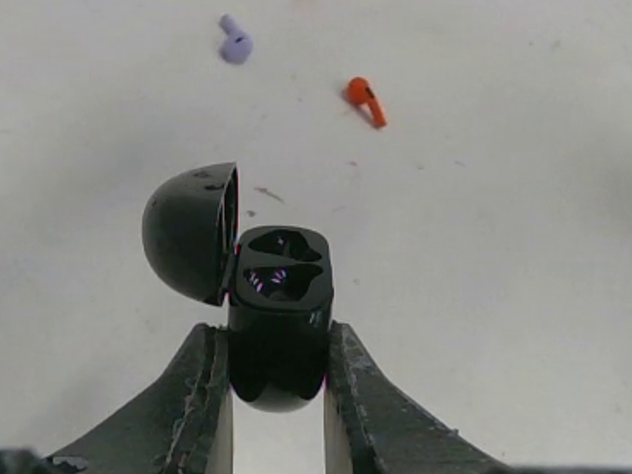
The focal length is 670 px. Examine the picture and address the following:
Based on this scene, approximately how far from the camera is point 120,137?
317 mm

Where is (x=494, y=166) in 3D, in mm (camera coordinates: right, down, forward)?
(107, -42, 412)

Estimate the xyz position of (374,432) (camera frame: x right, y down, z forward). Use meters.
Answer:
(0.007, 0.025, 0.086)

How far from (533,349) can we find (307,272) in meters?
0.26

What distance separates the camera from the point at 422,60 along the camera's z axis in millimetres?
437

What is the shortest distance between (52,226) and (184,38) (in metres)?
0.14

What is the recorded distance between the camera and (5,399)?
23.9cm

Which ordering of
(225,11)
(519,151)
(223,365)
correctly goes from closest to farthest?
(223,365) < (225,11) < (519,151)

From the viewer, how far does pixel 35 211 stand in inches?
11.07

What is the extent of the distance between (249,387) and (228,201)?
3.7 centimetres

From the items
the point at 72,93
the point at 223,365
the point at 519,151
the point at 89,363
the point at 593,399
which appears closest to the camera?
the point at 223,365

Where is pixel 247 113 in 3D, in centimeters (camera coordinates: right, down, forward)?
(-3.6, -6.5, 35.6)

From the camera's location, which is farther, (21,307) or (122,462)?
(21,307)

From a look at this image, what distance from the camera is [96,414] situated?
0.817 feet

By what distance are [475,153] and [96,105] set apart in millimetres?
221

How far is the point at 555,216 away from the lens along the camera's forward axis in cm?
41.0

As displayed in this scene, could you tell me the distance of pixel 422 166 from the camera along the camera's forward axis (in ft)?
1.27

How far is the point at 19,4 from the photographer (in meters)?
0.34

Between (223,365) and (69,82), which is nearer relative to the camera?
(223,365)

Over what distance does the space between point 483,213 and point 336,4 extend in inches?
6.47

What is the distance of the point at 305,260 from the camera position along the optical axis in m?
0.13

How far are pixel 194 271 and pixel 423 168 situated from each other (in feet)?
0.92

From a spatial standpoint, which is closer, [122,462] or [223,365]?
[122,462]
